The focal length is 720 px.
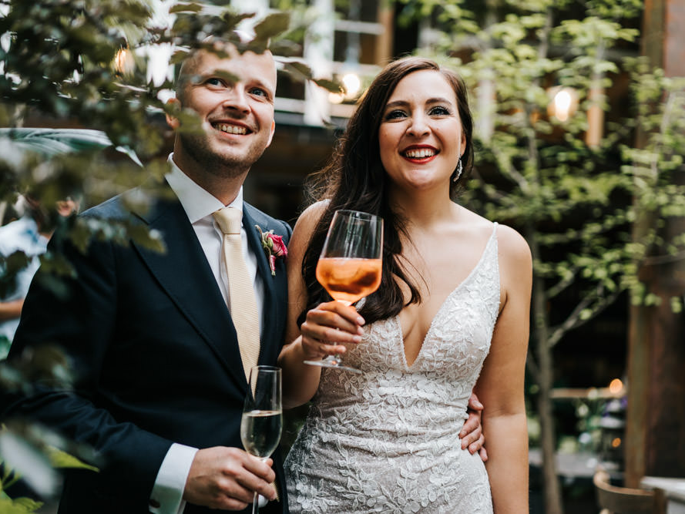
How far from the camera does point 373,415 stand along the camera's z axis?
2056 millimetres

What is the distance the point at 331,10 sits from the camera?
8.10m

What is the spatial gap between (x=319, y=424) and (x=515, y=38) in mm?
3698

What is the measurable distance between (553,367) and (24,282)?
26.7 ft

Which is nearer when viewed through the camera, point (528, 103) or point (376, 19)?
point (528, 103)

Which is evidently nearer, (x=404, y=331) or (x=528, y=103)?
(x=404, y=331)

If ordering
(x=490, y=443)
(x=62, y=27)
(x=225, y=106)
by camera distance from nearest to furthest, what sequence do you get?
1. (x=62, y=27)
2. (x=225, y=106)
3. (x=490, y=443)

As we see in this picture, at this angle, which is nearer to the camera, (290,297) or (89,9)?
(89,9)

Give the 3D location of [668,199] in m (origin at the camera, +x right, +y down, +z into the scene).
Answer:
(2.18, -0.38, 4.83)

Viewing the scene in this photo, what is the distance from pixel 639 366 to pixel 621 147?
1.53m

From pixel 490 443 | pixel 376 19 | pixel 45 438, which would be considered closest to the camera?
pixel 45 438

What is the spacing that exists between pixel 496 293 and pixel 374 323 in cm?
43

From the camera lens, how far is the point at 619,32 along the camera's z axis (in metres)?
4.97

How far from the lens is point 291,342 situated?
6.72 feet

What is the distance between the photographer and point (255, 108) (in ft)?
6.37

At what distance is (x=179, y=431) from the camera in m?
1.71

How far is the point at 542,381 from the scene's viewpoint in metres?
5.41

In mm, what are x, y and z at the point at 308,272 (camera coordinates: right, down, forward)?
(-100, 46, 2139)

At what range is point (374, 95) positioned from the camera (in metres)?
2.25

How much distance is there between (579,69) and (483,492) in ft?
15.2

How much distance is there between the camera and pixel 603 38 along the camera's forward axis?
5182 mm

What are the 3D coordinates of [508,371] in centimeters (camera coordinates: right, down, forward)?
(51, 36, 224)

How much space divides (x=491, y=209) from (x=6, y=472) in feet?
15.0
